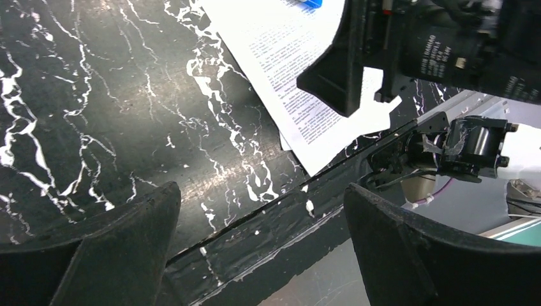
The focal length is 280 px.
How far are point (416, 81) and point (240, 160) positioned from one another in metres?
0.36

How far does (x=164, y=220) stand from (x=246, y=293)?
1.000 feet

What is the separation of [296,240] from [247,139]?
16.6cm

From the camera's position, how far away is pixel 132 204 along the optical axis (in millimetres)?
109

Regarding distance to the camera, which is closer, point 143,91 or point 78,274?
point 78,274

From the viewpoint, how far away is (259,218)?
39.1 centimetres

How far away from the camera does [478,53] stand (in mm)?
185

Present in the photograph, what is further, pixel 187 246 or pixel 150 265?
pixel 187 246

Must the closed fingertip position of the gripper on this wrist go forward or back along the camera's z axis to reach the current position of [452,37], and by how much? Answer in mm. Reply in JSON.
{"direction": "forward", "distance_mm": 43}

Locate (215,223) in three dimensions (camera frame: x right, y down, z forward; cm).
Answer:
(-6.5, 8.9, 36.4)

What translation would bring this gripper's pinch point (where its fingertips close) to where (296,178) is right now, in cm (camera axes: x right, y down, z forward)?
(4.9, 1.6, 25.9)

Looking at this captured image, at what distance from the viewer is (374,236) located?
0.355 feet

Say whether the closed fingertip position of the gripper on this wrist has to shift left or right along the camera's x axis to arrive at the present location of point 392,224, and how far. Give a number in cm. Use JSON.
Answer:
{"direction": "right", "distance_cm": 4.6}

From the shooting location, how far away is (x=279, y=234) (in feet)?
1.32

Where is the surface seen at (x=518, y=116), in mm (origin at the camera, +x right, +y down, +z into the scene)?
(543, -85, 584)

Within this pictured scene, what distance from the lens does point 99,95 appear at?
1.006 feet

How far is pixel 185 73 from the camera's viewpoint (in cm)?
34.1

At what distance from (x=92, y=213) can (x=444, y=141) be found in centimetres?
48.8

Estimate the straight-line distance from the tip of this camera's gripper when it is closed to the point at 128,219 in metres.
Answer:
0.07

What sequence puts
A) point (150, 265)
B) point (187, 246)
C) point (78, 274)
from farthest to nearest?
point (187, 246), point (150, 265), point (78, 274)

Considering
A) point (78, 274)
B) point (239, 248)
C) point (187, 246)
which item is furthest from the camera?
point (239, 248)

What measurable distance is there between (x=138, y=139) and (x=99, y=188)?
0.229 ft

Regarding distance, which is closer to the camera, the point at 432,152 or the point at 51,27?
the point at 51,27

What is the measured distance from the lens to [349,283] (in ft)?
1.50

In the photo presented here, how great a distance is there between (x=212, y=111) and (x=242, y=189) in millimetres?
110

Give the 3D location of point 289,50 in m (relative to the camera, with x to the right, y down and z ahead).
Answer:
(0.034, -0.150, 0.393)

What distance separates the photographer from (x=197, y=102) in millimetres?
348
